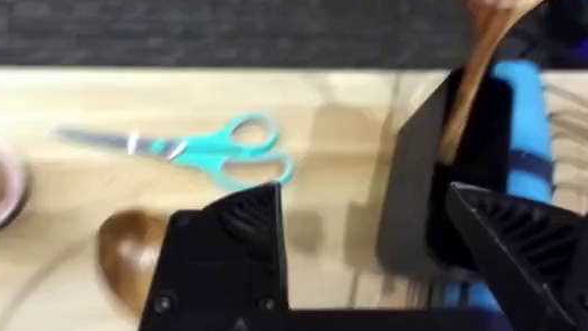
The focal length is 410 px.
teal-handled scissors pixel: [200, 149]
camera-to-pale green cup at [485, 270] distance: Not in this picture
blue cylinder position in the image: [525, 114]
wooden spoon in frame: Yes
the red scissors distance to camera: No red scissors in view
